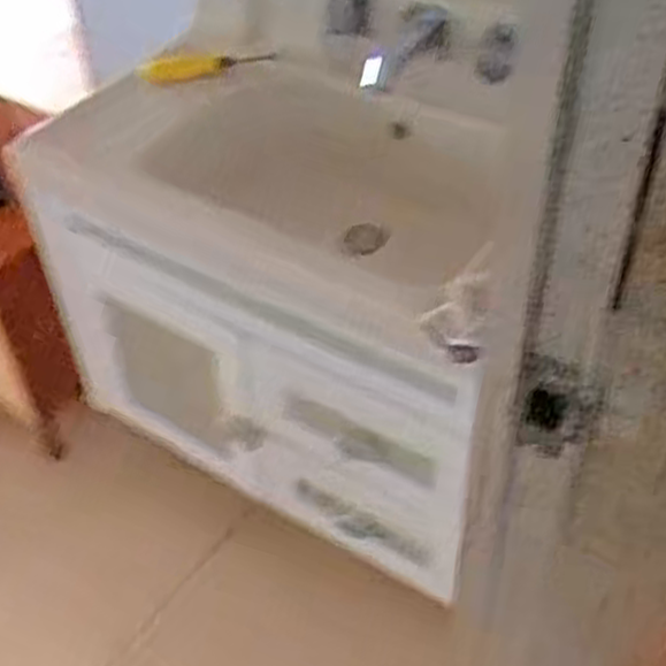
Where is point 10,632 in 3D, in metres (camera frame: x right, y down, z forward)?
(-0.513, 0.477, 1.407)

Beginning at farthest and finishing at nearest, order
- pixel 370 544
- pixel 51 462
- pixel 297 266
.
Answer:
pixel 51 462 → pixel 370 544 → pixel 297 266

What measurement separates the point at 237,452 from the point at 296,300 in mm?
365

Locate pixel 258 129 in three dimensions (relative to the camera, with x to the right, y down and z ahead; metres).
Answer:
(-0.108, -0.292, 1.312)

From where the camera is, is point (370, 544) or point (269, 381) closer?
point (269, 381)

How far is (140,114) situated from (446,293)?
60.7 centimetres

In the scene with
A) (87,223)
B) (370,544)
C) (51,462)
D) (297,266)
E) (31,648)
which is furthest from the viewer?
(51,462)

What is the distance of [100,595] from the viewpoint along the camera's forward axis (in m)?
1.436

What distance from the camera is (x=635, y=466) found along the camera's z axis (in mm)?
493

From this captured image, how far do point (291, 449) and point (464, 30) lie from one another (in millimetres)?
638

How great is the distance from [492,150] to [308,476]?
1.672 ft

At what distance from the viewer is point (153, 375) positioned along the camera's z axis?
4.257 feet

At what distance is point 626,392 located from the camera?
0.460 meters

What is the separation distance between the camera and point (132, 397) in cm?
137.2

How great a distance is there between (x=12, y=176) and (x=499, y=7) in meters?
0.681

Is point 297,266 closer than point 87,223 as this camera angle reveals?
Yes

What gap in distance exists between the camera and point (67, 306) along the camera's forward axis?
1310mm

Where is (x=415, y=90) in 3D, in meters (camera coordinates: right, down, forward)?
(0.100, -0.295, 1.128)

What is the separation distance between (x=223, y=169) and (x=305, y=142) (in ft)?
0.544

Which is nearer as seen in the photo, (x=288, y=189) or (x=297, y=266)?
(x=297, y=266)

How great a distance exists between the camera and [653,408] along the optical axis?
45.8 centimetres

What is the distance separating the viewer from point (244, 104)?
127.6 centimetres

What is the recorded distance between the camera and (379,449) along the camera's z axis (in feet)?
3.682
